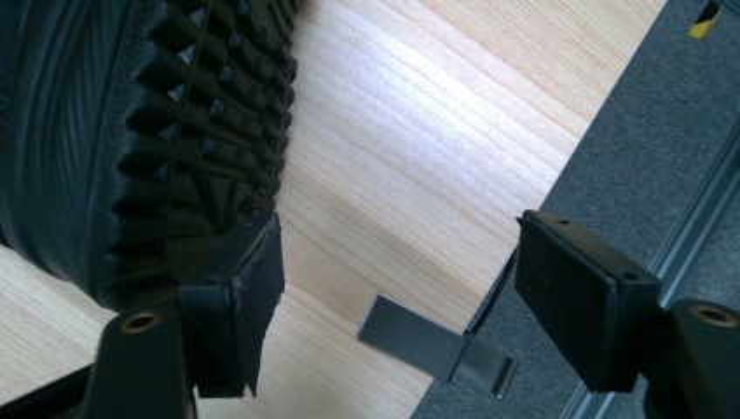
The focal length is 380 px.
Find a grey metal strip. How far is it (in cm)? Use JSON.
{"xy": [437, 343], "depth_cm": 16.3}
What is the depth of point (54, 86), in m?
0.080
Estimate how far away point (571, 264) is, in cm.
7.7
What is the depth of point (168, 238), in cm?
9.3
